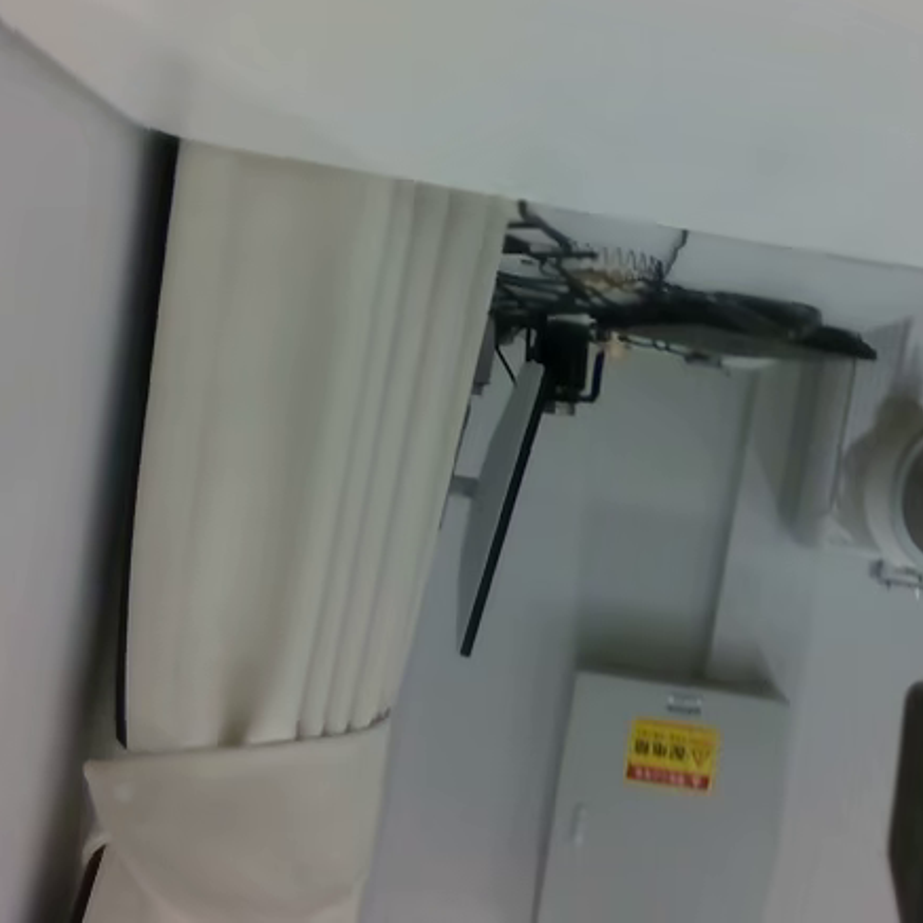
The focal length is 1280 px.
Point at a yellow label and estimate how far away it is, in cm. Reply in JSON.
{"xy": [670, 755], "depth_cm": 245.6}
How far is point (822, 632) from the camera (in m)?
2.469
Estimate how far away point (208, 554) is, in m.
0.532
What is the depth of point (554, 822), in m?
2.441
